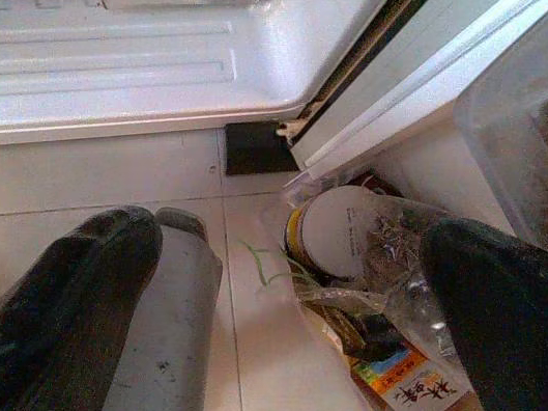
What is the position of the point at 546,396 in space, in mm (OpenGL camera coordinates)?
(43, -30, -68)

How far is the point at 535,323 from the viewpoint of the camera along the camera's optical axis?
0.224 ft

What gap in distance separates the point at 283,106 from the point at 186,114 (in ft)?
0.36

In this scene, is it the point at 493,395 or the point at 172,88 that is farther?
the point at 172,88

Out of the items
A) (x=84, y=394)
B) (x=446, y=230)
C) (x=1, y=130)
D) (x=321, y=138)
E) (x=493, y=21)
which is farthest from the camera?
(x=1, y=130)

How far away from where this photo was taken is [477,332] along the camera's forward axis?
86mm

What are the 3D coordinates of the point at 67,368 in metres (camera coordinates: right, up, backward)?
(-0.031, -0.024, -0.060)

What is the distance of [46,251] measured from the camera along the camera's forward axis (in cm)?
7.2

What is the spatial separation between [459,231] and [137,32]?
460 millimetres

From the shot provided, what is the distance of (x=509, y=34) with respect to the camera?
0.410 ft

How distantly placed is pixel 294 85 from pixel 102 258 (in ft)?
1.35

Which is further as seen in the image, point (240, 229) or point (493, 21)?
point (240, 229)

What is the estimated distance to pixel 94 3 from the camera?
0.45 m

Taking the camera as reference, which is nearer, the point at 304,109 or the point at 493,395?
the point at 493,395

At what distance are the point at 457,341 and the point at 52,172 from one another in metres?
0.56

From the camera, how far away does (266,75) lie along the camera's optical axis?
1.557ft

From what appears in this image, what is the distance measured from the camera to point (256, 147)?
1.772 ft

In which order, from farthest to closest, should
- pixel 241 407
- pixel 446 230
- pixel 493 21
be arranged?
pixel 241 407
pixel 493 21
pixel 446 230

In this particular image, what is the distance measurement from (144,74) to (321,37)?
0.21m

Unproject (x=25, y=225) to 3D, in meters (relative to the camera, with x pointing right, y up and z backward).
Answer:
(-0.328, -0.027, -0.535)

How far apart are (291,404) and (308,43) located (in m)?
0.46

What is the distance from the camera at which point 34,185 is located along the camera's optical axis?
53.8 centimetres

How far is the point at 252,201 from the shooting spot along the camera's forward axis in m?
0.58
